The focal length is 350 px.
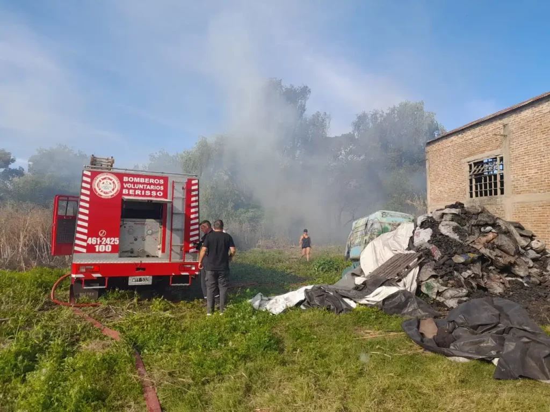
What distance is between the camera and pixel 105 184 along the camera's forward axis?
22.7 ft

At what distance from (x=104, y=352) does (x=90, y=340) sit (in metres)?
0.75

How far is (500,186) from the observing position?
452 inches

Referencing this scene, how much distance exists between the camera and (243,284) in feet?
32.1

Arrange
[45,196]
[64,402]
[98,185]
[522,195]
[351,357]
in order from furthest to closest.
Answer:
1. [45,196]
2. [522,195]
3. [98,185]
4. [351,357]
5. [64,402]

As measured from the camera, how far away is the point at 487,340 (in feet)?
14.6

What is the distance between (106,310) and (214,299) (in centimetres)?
203

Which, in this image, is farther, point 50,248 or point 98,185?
point 50,248

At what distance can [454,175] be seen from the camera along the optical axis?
13.2 metres

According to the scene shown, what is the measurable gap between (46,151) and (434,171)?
4873 cm

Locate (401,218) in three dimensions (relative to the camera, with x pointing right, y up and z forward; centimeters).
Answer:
(473, -47, 1320)

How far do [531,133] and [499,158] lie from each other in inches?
49.0

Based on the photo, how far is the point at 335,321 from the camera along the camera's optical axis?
610 centimetres

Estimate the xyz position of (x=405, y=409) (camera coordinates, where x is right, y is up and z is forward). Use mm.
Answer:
(1179, -1845, 3195)

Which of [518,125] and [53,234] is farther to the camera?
[518,125]

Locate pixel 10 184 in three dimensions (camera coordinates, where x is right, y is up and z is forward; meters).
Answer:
(-23.34, 1.87, 31.14)

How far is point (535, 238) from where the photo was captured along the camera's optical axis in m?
9.75

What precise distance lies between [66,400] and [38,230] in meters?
10.4

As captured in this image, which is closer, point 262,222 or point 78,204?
point 78,204

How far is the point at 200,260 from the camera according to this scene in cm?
690

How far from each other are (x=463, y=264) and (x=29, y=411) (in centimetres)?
833

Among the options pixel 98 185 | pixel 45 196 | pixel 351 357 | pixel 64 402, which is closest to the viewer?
pixel 64 402

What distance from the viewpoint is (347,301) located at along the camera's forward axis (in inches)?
275
